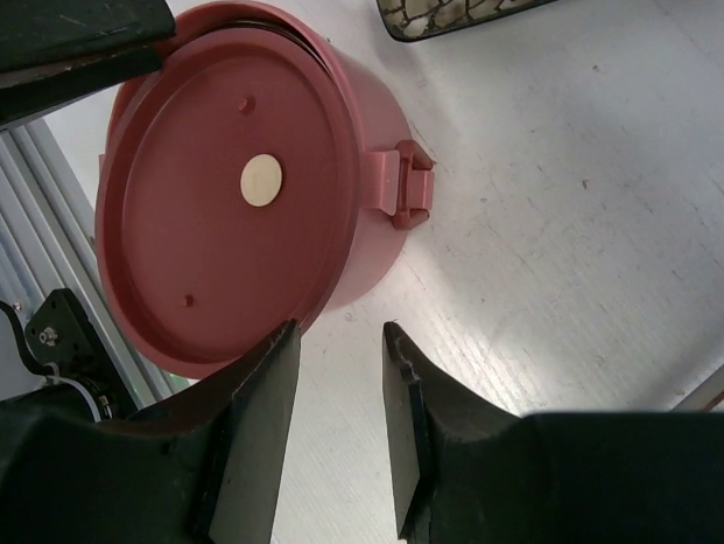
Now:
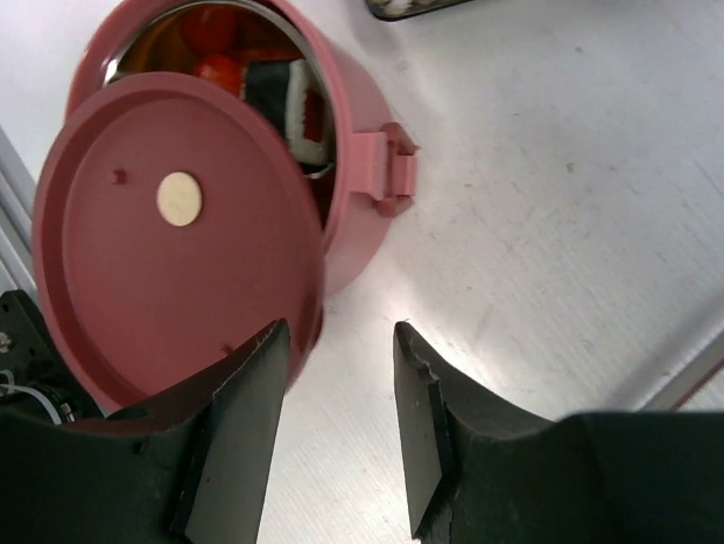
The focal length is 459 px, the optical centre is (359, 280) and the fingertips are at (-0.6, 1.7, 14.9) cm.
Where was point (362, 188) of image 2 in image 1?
[373, 204]
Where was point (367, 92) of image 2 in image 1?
[385, 110]
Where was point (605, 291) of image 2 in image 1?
[618, 307]
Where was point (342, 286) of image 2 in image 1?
[359, 295]
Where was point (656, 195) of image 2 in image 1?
[672, 213]
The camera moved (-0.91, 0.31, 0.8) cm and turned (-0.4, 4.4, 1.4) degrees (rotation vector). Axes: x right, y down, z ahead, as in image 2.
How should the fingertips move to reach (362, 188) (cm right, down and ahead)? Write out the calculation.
Same point in image 1: (373, 204)
Lens distortion: small
Without the rotation = (373, 204) rotated by (0.4, -4.4, -1.4) degrees = (336, 201)
Parallax in x = 336 - 362 = -26 px
Pixels from centre = 336 - 359 = -23 px
Depth = (focal length * move right - pixels from centre * move ahead) / parallax = (459 * (-0.91) - (-23) * 0.8) / (-26) = (-417.69 - (-18.4)) / (-26) = -399.29 / (-26) = 15.4 cm
Right of the camera = (x - centre x) * depth / focal length = (362 - 359) * 15.4 / 459 = 0.1 cm
Down from the camera = (y - centre y) * depth / focal length = (188 - 280) * 15.4 / 459 = -3.1 cm
From the fingertips = (right, down, depth) - fingertips = (0.1, -3.1, 15.4) - (-0.6, 1.7, 14.9) = (0.7, -4.8, 0.5) cm
Between the fingers? no
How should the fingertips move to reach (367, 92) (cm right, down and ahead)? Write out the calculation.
Same point in image 1: (385, 110)
Lens distortion: small
Without the rotation = (385, 110) rotated by (0.4, -4.4, -1.4) degrees = (346, 106)
Parallax in x = 346 - 367 = -21 px
Pixels from centre = 346 - 359 = -13 px
Depth = (focal length * move right - pixels from centre * move ahead) / parallax = (459 * (-0.91) - (-13) * 0.8) / (-21) = (-417.69 - (-10.4)) / (-21) = -407.29 / (-21) = 19.4 cm
Right of the camera = (x - centre x) * depth / focal length = (367 - 359) * 19.4 / 459 = 0.3 cm
Down from the camera = (y - centre y) * depth / focal length = (92 - 280) * 19.4 / 459 = -7.9 cm
From the fingertips = (right, down, depth) - fingertips = (0.3, -7.9, 19.4) - (-0.6, 1.7, 14.9) = (0.9, -9.6, 4.5) cm
Between the fingers? no
